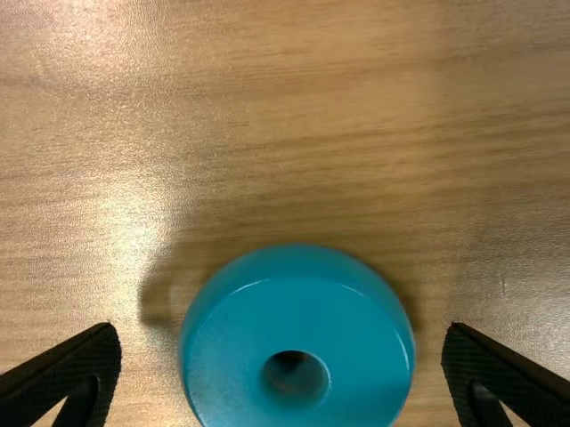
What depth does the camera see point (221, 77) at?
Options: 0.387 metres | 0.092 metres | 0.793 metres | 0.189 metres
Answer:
0.092 metres
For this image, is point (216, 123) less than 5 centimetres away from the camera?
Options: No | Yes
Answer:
No
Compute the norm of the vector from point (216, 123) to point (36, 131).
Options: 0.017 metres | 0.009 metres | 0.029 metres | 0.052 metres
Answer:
0.052 metres
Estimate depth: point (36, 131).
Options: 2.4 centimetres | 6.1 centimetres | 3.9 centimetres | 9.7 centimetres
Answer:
9.7 centimetres
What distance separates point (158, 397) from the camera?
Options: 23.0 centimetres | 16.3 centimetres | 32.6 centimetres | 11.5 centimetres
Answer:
11.5 centimetres
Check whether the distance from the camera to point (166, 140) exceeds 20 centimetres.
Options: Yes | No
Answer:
No
